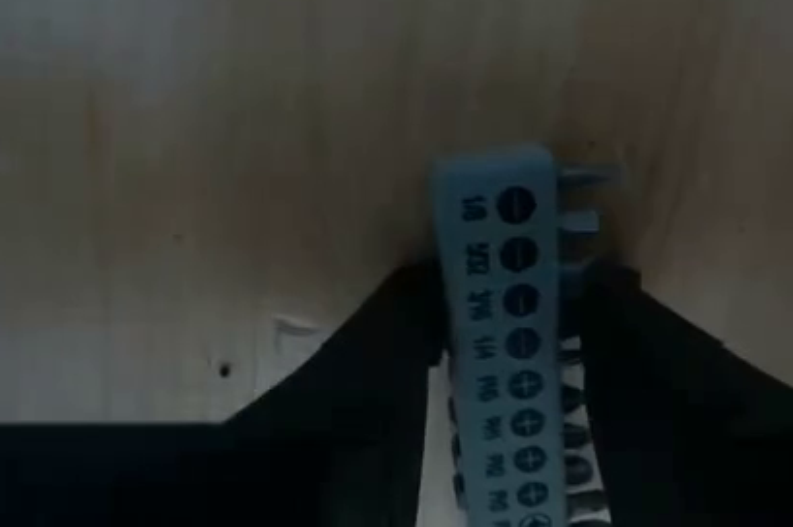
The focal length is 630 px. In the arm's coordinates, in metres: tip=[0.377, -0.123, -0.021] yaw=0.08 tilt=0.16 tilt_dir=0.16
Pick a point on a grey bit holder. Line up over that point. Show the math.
Grey bit holder: at (516, 326)
Spot straight below the gripper: (493, 291)
Gap right in the image ≈ 0.000 m
Gap up in the image ≈ 0.001 m
Image right, in the arm's axes = (cos(yaw), sin(yaw)) = (cos(0.08), sin(0.08)) = (0.997, 0.080)
Image up, in the arm's axes = (-sin(yaw), cos(yaw)) = (-0.080, 0.997)
Move = gap right · image right + gap up · image up = 0.000 · (0.997, 0.080) + 0.001 · (-0.080, 0.997) = (0.000, 0.001) m
Target = tip + move = (0.377, -0.123) + (0.000, 0.001) = (0.377, -0.122) m
Distance to move = √(0.000² + 0.001²) = 0.001 m
Lined up before moving (within 0.02 m)? 0.001 < 0.02, so yes
